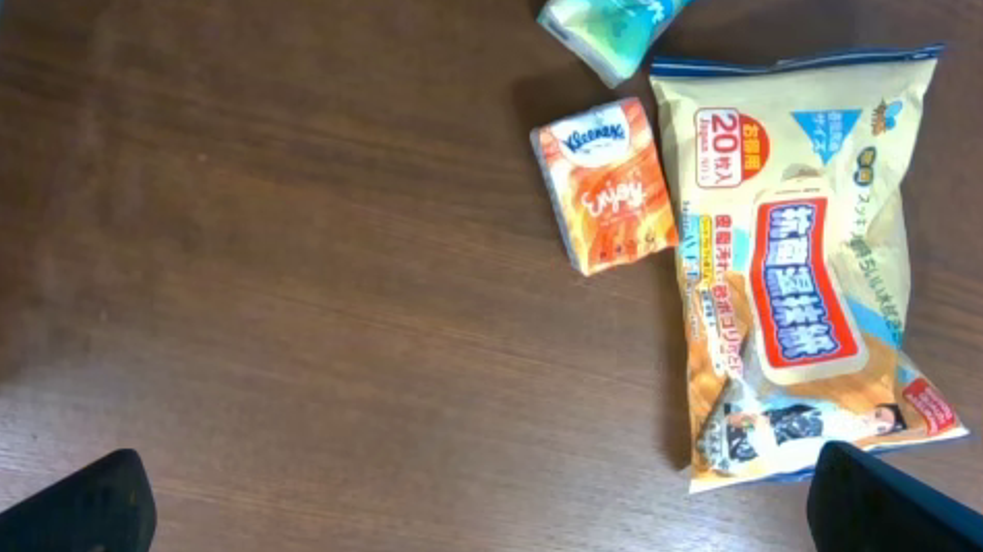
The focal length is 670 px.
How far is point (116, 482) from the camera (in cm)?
8.7
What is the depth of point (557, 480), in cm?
35.6
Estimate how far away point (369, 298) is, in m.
0.337
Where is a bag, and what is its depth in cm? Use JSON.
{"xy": [789, 135], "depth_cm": 31.9}
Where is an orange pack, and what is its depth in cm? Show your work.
Pixel: (597, 154)
Edges: (583, 111), (631, 261)
Span in pixels = sqrt((631 - 583)^2 + (261 - 111)^2) = 157 px
Actual span ≈ 7.5 cm
Distance = focal length * actual span / span in pixels = 670 * 7.5 / 157 = 32.0 cm
